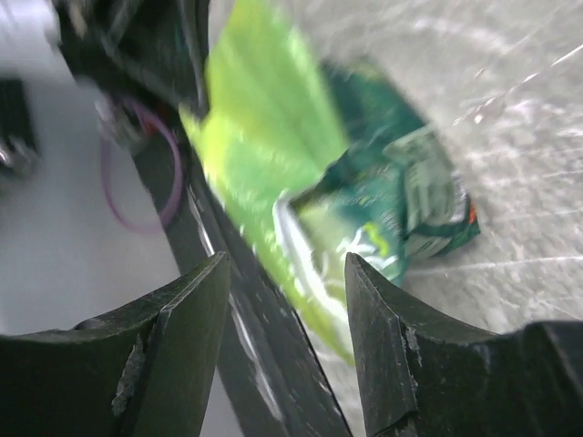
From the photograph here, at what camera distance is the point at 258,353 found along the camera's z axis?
395 millimetres

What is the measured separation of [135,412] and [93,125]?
56.7 centimetres

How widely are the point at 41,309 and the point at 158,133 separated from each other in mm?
322

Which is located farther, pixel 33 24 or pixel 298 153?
pixel 33 24

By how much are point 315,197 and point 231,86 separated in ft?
0.319

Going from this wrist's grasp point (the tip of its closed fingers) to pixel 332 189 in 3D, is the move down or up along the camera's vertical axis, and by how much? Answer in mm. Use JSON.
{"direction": "up", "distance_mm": 36}

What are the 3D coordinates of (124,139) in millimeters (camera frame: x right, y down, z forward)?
(-247, -109, 505)

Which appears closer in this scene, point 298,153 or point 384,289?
point 384,289

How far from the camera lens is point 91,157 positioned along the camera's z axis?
527 mm

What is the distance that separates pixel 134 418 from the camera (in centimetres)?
7.0

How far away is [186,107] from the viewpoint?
267 mm

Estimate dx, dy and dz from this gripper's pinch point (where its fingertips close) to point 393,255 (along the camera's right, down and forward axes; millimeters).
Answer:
(65, 6, 74)

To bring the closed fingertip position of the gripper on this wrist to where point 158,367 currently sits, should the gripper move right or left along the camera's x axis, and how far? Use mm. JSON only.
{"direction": "left", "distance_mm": 25}

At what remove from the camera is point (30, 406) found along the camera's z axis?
4.6 centimetres

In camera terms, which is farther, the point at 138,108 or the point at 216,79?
the point at 138,108

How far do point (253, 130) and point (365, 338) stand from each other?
0.564 feet

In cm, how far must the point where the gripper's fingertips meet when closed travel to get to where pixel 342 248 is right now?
8.4

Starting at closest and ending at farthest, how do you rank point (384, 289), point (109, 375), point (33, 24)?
point (109, 375)
point (384, 289)
point (33, 24)

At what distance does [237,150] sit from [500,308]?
10.50 inches

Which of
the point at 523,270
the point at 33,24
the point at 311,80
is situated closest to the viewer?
the point at 311,80

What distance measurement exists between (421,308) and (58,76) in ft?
1.451

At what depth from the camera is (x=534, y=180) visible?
12.57 inches

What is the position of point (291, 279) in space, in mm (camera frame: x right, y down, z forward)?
(-4, 40, 227)

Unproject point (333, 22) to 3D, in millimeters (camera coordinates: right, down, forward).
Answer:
(41, -224, 411)

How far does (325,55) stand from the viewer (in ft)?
1.344

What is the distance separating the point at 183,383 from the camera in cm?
9.2

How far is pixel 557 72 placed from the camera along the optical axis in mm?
322
